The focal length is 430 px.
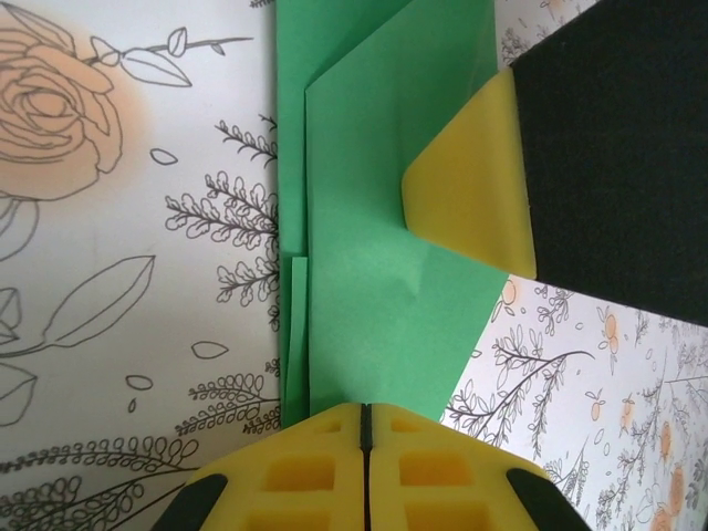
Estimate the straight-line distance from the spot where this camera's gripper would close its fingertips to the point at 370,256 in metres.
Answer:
0.04

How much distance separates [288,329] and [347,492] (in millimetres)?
42

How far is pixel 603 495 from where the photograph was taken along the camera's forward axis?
196mm

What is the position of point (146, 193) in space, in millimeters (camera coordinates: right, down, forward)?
(-38, -13, 77)

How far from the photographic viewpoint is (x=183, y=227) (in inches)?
3.17

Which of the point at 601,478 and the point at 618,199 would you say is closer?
the point at 618,199

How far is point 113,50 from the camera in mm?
74

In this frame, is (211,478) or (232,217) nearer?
(211,478)

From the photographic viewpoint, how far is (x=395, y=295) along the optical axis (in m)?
0.11

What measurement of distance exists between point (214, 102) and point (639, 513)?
27.7 centimetres

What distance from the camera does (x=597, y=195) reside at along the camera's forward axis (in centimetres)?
6.5

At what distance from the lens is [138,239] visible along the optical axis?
0.248ft

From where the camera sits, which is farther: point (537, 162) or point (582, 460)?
point (582, 460)

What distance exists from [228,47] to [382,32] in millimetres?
45

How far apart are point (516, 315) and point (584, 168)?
0.10 metres

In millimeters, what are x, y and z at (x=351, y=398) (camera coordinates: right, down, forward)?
(-2, 31, 102)

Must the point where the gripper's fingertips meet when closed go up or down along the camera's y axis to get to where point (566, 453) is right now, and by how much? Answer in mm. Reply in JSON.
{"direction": "down", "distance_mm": 42}

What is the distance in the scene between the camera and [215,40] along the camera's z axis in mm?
86

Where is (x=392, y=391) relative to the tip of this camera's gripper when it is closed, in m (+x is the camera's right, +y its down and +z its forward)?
(0.007, -0.002, 0.017)

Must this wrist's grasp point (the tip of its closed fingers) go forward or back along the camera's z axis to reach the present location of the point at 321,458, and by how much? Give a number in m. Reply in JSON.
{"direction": "back", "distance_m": 0.024}

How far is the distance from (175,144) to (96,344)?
0.125 feet

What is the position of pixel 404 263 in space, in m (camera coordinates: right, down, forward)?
(0.012, -0.001, 0.112)

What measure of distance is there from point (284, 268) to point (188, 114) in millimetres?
36

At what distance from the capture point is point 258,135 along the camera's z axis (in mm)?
91

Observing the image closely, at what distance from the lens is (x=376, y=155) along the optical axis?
10.8cm

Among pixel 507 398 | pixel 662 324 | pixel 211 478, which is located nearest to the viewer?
pixel 211 478

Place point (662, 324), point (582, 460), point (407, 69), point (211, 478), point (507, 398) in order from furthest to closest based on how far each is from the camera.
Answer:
point (662, 324) → point (582, 460) → point (507, 398) → point (407, 69) → point (211, 478)
